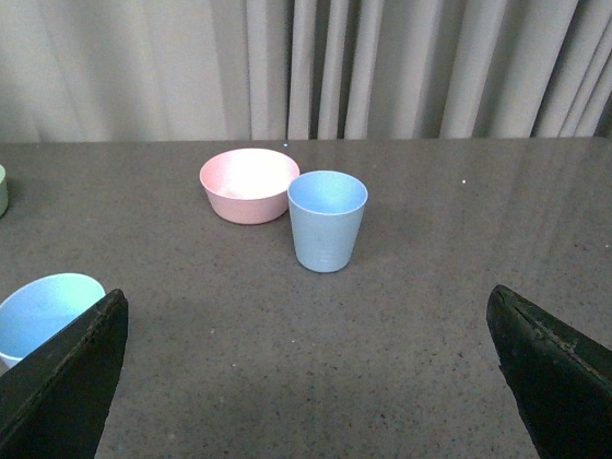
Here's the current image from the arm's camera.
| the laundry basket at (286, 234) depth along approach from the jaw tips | No laundry basket in this image. |
